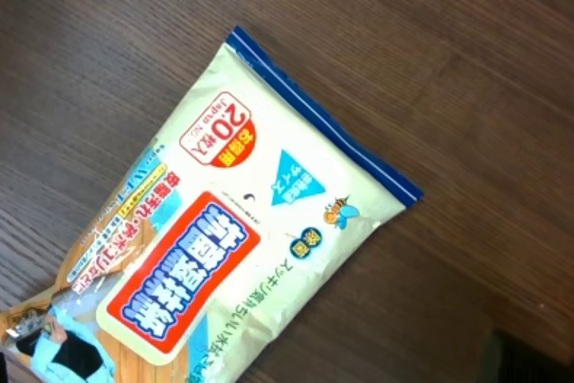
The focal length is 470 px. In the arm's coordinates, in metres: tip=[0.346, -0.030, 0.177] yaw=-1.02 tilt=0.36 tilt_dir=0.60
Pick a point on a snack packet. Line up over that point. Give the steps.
Snack packet: at (251, 197)
Spot straight below the gripper: (245, 223)
Offset right in the image ≈ 0.003 m
Offset up in the image ≈ 0.013 m
Image right, in the arm's axes = (cos(yaw), sin(yaw)) = (cos(-1.02), sin(-1.02)) = (0.523, -0.852)
Image up, in the arm's axes = (-sin(yaw), cos(yaw)) = (0.852, 0.523)
Move = offset right · image right + offset up · image up = 0.003 · (0.523, -0.852) + 0.013 · (0.852, 0.523) = (0.013, 0.004) m
New position = tip + move = (0.346, -0.030) + (0.013, 0.004) = (0.359, -0.026) m
Length of the move = √(0.013² + 0.004²) = 0.014 m
Lined up to begin with (within 0.02 m)? 0.014 < 0.02, so yes
